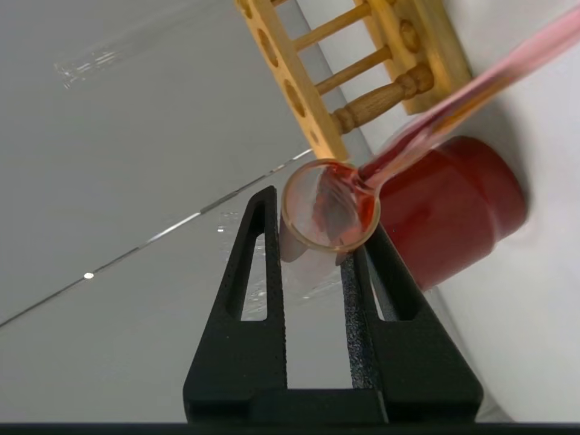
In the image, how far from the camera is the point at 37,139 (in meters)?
0.382

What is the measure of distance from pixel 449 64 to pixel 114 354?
0.430 m

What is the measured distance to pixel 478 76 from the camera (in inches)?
8.02

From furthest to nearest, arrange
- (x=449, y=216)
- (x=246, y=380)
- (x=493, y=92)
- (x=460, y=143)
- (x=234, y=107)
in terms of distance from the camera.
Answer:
(x=234, y=107) → (x=460, y=143) → (x=449, y=216) → (x=493, y=92) → (x=246, y=380)

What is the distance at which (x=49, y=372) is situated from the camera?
0.422 meters

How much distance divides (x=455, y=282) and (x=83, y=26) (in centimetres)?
45.5

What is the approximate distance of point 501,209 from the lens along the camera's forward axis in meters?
0.220

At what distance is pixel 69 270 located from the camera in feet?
1.340

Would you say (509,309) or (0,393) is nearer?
(509,309)

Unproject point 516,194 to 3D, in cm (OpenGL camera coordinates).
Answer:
(12.6, 1.3, -22.1)

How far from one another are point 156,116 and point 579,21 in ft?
1.159

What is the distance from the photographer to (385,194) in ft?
0.736

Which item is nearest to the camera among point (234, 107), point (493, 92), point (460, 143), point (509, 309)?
point (493, 92)

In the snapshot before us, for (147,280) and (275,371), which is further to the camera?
(147,280)

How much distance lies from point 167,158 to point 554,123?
1.108ft

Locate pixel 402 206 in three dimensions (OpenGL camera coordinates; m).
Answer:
(0.062, 0.006, -0.218)

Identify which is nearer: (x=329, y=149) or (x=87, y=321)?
(x=329, y=149)

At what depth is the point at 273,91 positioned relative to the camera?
0.411m

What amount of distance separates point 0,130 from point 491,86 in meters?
0.430

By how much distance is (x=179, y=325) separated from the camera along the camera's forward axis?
437 mm

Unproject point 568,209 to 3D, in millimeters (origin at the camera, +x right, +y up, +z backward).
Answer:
(139, 4, -198)

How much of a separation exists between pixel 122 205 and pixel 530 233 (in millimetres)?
363

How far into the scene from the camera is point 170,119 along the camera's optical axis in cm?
40.0
